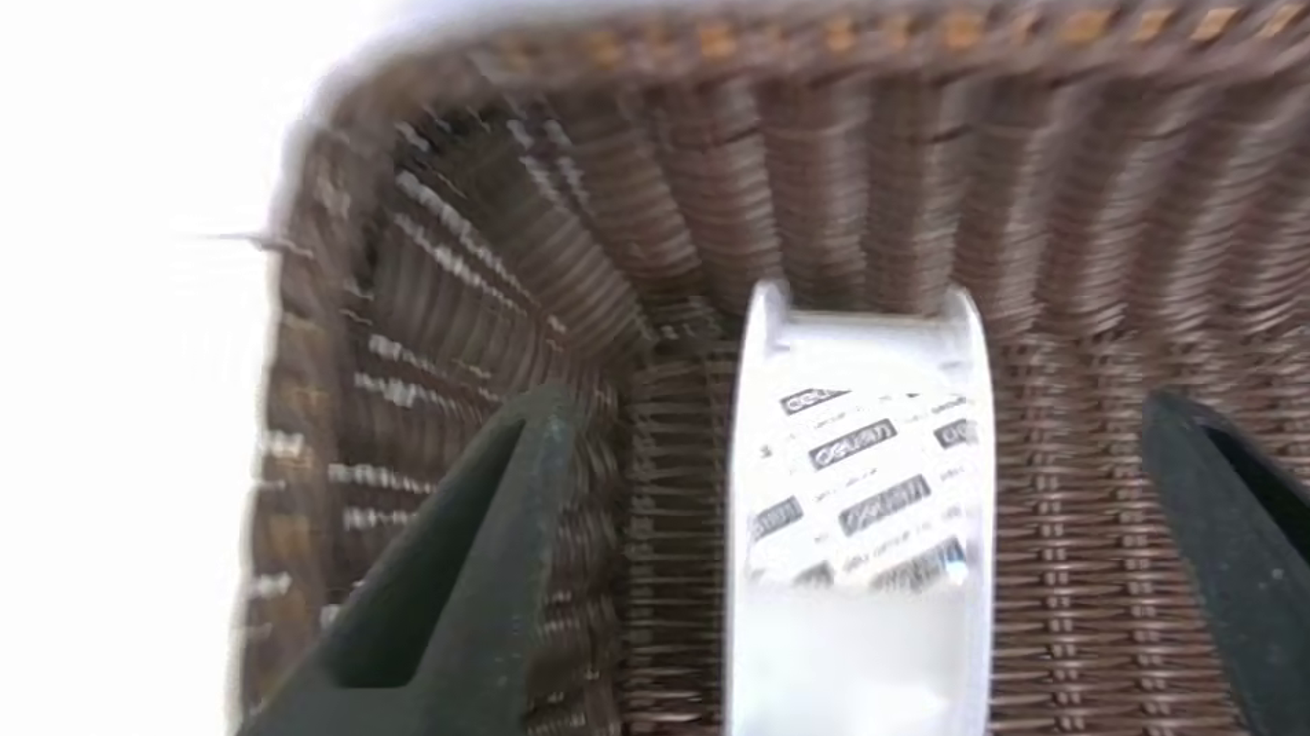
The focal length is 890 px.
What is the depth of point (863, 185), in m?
0.181
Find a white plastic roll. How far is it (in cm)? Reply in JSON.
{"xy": [859, 590], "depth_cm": 12.7}
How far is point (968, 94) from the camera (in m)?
0.157
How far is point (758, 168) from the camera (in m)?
0.177
